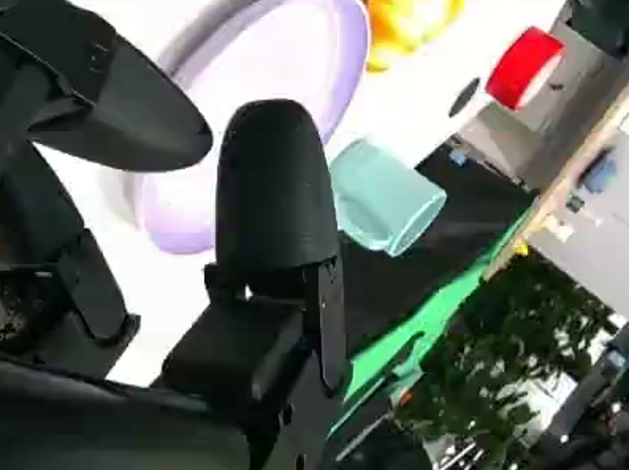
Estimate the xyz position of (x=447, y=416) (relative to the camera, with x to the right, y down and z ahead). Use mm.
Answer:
(796, 1101, 3732)

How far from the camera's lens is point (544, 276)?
374.5cm

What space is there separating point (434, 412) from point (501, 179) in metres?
2.744

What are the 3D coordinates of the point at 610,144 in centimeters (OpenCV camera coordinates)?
(96.9, -29.3, 215.6)

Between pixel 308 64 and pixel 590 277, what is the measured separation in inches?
96.44

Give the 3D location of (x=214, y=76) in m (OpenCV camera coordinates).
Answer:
(-0.056, -0.088, 0.350)

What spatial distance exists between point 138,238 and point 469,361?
3.590 m

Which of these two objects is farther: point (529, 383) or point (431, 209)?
point (529, 383)

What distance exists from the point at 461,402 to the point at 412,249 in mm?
2866

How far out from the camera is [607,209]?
7.630 feet

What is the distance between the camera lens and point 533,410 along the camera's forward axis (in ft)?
12.230

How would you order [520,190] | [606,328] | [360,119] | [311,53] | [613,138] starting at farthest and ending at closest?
[606,328]
[613,138]
[520,190]
[360,119]
[311,53]

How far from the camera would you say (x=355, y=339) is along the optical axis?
40.40 inches

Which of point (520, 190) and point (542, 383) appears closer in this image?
point (520, 190)

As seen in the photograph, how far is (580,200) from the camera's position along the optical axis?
236.6 cm

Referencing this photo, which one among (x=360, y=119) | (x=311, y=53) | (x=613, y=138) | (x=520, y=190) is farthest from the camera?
(x=613, y=138)

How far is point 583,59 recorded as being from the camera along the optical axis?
1.938 meters

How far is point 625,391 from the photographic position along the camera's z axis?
3.809 metres

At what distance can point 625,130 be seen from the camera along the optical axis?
1948mm

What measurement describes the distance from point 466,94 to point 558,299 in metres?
3.210

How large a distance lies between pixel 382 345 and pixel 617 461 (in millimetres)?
3357

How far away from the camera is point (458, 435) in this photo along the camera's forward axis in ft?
12.261

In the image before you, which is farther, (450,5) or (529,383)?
(529,383)
